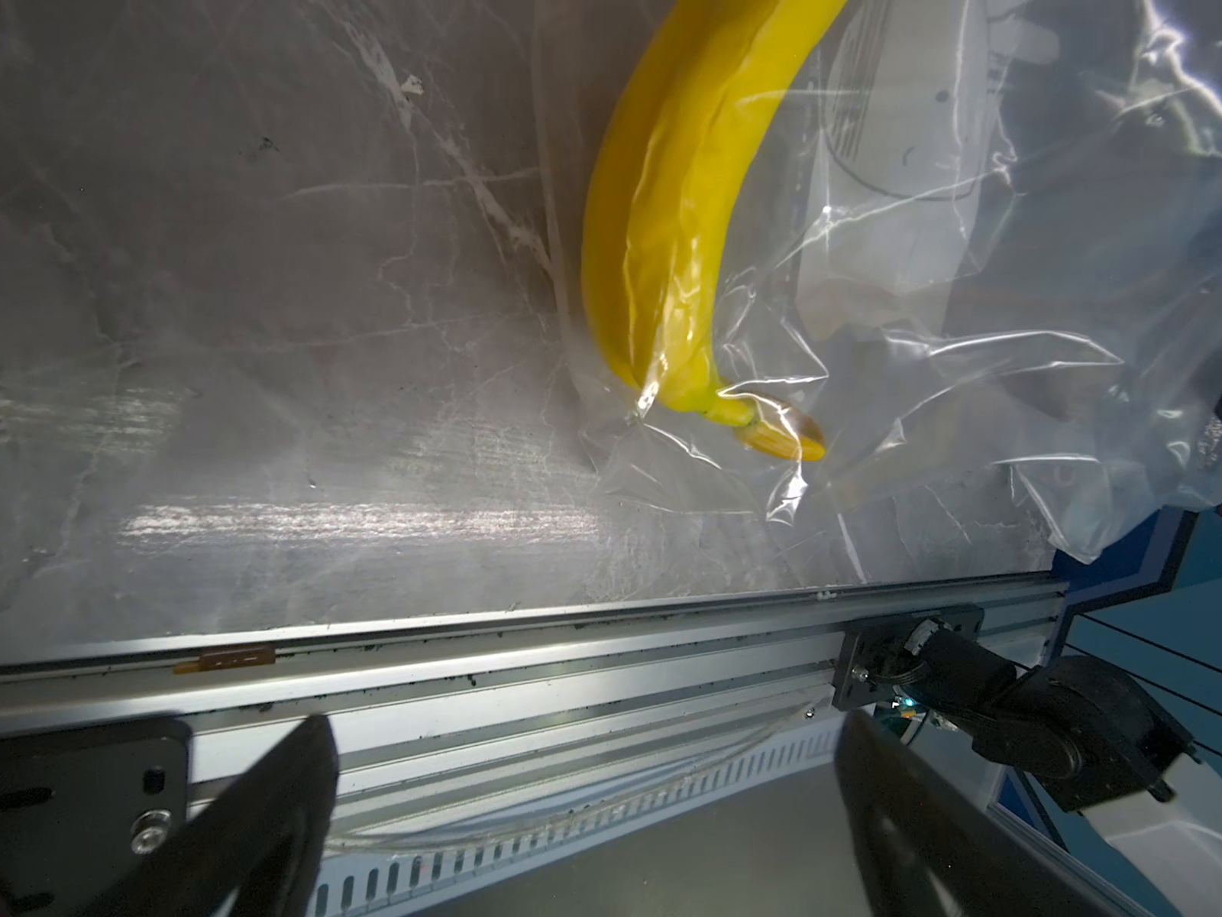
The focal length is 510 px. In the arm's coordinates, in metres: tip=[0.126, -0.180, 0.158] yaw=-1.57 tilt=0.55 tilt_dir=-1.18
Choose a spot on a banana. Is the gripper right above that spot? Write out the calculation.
Banana: pixel (725, 55)
Going straight down, the gripper lands at: (420, 495)
Error right in the image: about 0.074 m
Error up in the image: about 0.134 m
Image right, in the arm's axes = (cos(yaw), sin(yaw)) = (cos(-1.57), sin(-1.57)) = (0.001, -1.000)
Image up, in the arm's axes = (-sin(yaw), cos(yaw)) = (1.000, 0.001)
Move = error right * image right + error up * image up = 0.074 * (0.001, -1.000) + 0.134 * (1.000, 0.001) = (0.134, -0.074) m
Goal = tip + move = (0.126, -0.180) + (0.134, -0.074) = (0.260, -0.254) m
Length of the move = sqrt(0.134^2 + (-0.074)^2) = 0.153 m
Lined up (within 0.02 m)? 0.153 >= 0.02, so no
